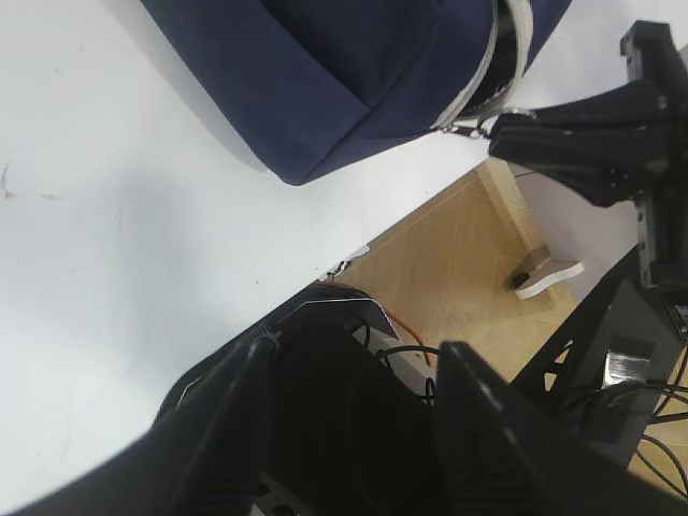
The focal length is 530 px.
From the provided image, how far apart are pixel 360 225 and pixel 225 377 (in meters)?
0.300

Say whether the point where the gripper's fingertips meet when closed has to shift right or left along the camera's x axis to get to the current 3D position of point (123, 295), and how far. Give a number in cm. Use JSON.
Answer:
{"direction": "left", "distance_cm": 13.5}

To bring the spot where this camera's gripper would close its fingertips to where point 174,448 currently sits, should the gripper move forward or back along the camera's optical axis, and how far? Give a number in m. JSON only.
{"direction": "back", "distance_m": 0.044}

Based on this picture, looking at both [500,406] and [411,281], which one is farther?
[411,281]

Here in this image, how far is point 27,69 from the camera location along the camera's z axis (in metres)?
0.304

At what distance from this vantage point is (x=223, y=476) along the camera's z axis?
0.269 feet

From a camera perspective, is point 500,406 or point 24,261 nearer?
point 500,406

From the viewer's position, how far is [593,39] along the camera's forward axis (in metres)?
0.515

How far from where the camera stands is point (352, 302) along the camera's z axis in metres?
1.091

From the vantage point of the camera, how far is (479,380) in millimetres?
96

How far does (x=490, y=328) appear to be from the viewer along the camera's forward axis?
1412 millimetres

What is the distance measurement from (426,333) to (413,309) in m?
0.074

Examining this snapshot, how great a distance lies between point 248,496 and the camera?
10.0 cm

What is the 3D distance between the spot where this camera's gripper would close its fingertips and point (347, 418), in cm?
59.8

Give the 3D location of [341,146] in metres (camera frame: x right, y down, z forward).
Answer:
(-0.001, -0.047, 0.268)

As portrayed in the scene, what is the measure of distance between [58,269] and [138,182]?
2.66 inches

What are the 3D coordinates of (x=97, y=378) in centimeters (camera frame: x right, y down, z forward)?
(-14.5, 8.1, 31.2)

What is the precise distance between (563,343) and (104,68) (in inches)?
19.38

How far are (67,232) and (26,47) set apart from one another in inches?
4.23

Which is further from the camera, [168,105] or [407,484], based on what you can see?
[407,484]

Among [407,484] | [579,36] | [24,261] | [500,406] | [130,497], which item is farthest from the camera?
[407,484]

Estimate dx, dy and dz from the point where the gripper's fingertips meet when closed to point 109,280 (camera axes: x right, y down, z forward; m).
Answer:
(-0.142, -0.008, 0.197)

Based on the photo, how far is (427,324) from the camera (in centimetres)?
132.2

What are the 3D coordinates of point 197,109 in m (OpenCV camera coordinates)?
(-0.095, -0.085, 0.345)

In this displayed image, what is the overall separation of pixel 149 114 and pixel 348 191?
0.473 ft

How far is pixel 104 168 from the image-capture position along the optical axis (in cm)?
31.9

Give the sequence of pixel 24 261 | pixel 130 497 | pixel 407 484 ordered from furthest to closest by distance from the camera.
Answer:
pixel 407 484, pixel 24 261, pixel 130 497
